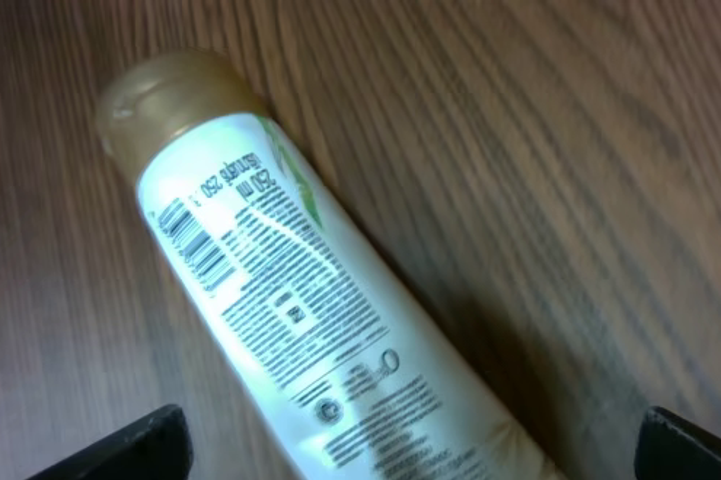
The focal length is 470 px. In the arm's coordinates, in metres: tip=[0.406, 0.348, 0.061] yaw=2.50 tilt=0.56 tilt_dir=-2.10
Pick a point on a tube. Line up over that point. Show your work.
Tube: at (410, 450)
Spot straight below the gripper: (418, 405)
Offset right in the image ≈ -0.002 m
Offset up in the image ≈ -0.012 m
Image right, in the arm's axes = (cos(yaw), sin(yaw)) = (cos(2.50), sin(2.50)) = (-0.801, 0.598)
Image up, in the arm's axes = (-sin(yaw), cos(yaw)) = (-0.598, -0.801)
Move = offset right × image right + offset up × image up = -0.002 × (-0.801, 0.598) + (-0.012) × (-0.598, -0.801) = (0.009, 0.008) m
New position = tip + move = (0.406, 0.348) + (0.009, 0.008) = (0.415, 0.356) m
Distance to move = √(0.009² + 0.008²) = 0.012 m
Already lined up (within 0.02 m)? 0.012 < 0.02, so yes
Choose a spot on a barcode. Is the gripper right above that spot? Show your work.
Barcode: at (203, 255)
Spot straight below the gripper: (418, 405)
Offset right in the image ≈ -0.060 m
Offset up in the image ≈ 0.040 m
Image right, in the arm's axes = (cos(yaw), sin(yaw)) = (cos(2.50), sin(2.50)) = (-0.801, 0.598)
Image up, in the arm's axes = (-sin(yaw), cos(yaw)) = (-0.598, -0.801)
Move = offset right × image right + offset up × image up = -0.060 × (-0.801, 0.598) + 0.040 × (-0.598, -0.801) = (0.024, -0.068) m
New position = tip + move = (0.406, 0.348) + (0.024, -0.068) = (0.430, 0.280) m
Distance to move = √(0.024² + (-0.068)²) = 0.072 m
Lined up (within 0.02 m)? 0.072 ≥ 0.02, so no
